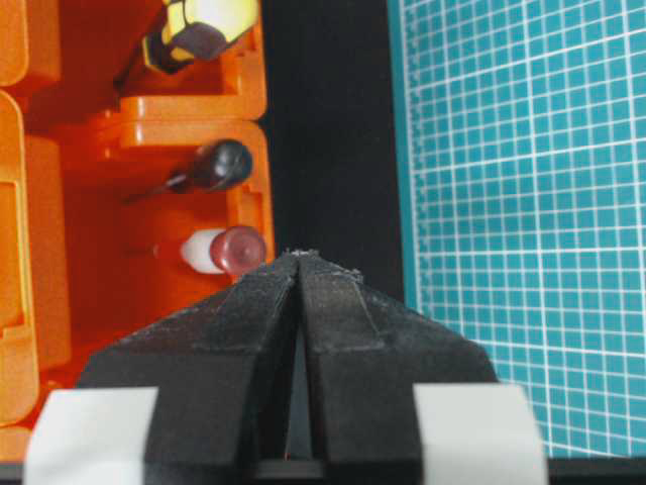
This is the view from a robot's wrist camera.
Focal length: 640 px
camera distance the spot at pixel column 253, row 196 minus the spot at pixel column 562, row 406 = -0.051 metres
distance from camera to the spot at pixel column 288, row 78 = 0.467 metres
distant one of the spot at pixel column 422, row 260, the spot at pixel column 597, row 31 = the spot at pixel column 422, row 260
